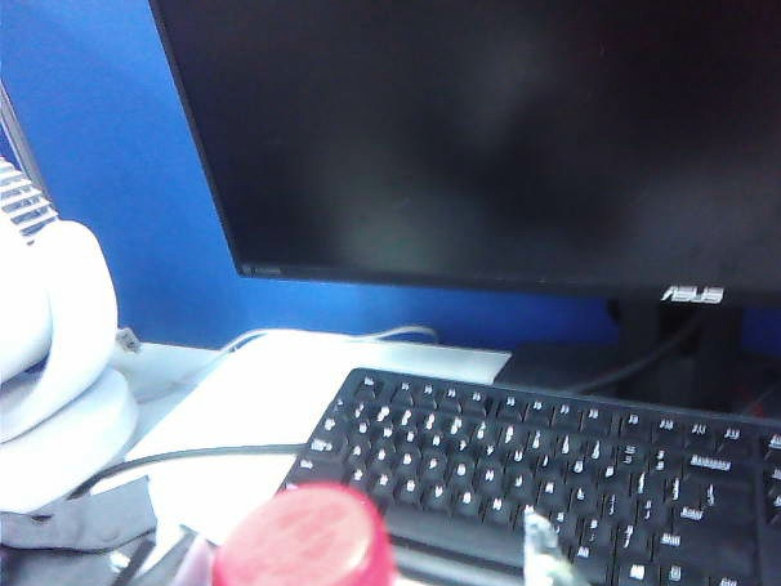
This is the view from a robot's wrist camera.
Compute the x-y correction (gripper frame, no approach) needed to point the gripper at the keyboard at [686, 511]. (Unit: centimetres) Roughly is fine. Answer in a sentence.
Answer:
The in-plane displacement from the gripper axis to the keyboard at [686, 511] amounts to 16 centimeters to the right and 20 centimeters down.
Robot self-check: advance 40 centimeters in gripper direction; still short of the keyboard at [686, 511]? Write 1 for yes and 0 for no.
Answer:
0
